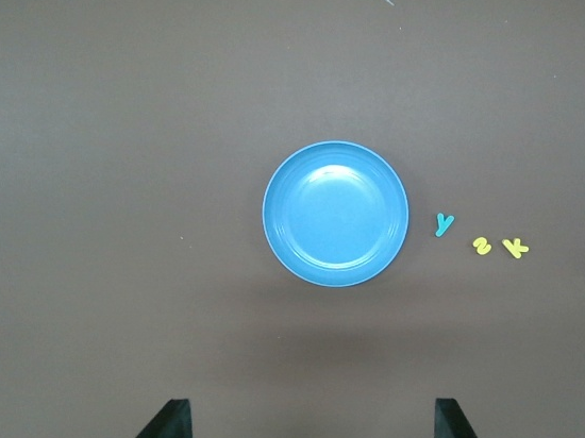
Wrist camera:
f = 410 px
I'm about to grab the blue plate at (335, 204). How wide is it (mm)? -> 196 millimetres
